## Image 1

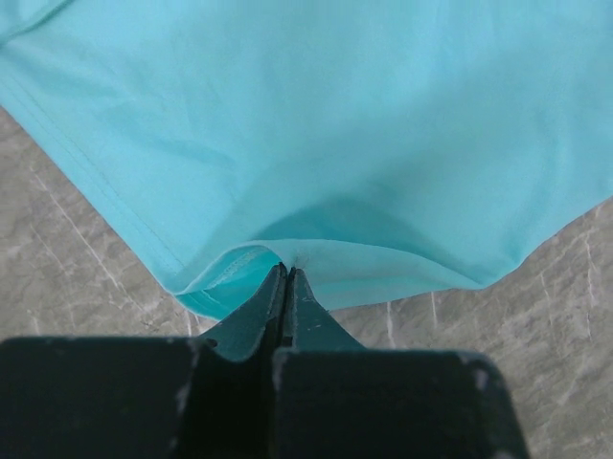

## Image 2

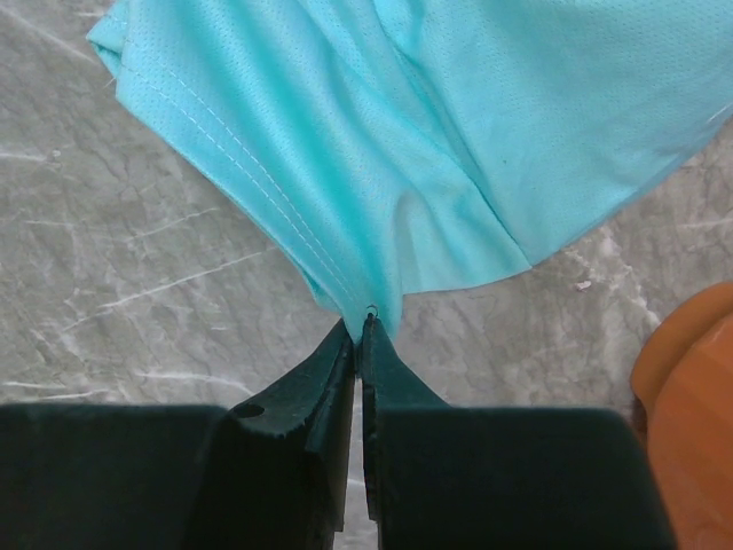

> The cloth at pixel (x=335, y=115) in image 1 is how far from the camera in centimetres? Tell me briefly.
Maybe 21.5 cm.
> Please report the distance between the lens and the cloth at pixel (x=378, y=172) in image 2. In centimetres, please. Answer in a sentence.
The camera is 15.8 cm from the cloth at pixel (x=378, y=172) in image 2.
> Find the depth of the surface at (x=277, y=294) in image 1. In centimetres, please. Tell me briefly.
11.3 cm or so.
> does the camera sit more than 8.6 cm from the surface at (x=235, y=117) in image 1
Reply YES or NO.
YES.
